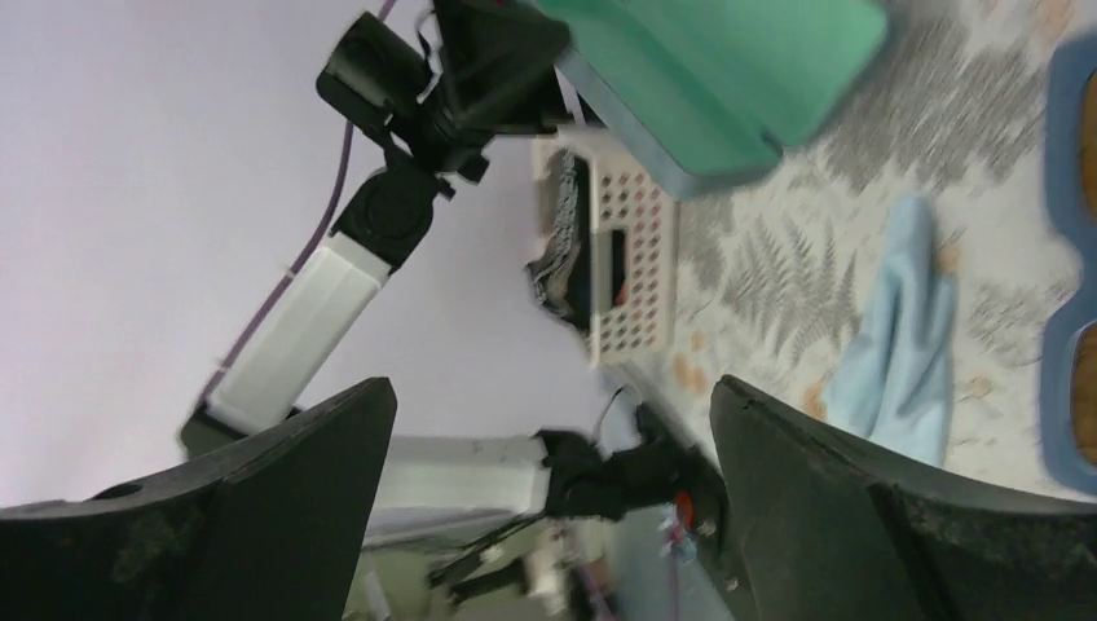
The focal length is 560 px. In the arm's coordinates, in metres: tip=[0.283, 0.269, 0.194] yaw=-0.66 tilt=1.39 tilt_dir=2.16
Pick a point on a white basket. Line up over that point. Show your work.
White basket: at (634, 210)
Going straight down, the gripper lands at: (1051, 322)
Offset right in the picture ≈ -0.339 m
Offset up in the picture ≈ -0.091 m, ignoring height (the point only appears above the landing spot because of the viewpoint)
Picture right, in the arm's axes = (cos(yaw), sin(yaw)) = (cos(-0.66), sin(-0.66)) = (0.790, -0.613)
Picture up, in the arm's axes = (-sin(yaw), cos(yaw)) = (0.613, 0.790)
Move = offset right * picture right + offset up * picture up = -0.339 * (0.790, -0.613) + (-0.091) * (0.613, 0.790) = (-0.324, 0.136) m
Goal = tip + move = (0.283, 0.269) + (-0.324, 0.136) = (-0.041, 0.405) m
Distance to move = sqrt((-0.324)^2 + 0.136^2) = 0.351 m
Already lined up (within 0.02 m)? 0.351 >= 0.02, so no
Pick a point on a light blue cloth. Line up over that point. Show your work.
Light blue cloth: at (889, 388)
Going straight down, the gripper lands at: (1051, 322)
Offset right in the picture ≈ -0.056 m
Offset up in the picture ≈ -0.074 m
Picture right, in the arm's axes = (cos(yaw), sin(yaw)) = (cos(-0.66), sin(-0.66)) = (0.790, -0.613)
Picture up, in the arm's axes = (-sin(yaw), cos(yaw)) = (0.613, 0.790)
Move = offset right * picture right + offset up * picture up = -0.056 * (0.790, -0.613) + (-0.074) * (0.613, 0.790) = (-0.090, -0.024) m
Goal = tip + move = (0.283, 0.269) + (-0.090, -0.024) = (0.193, 0.245) m
Distance to move = sqrt((-0.090)^2 + (-0.024)^2) = 0.093 m
Already lined up (within 0.02 m)? 0.093 >= 0.02, so no
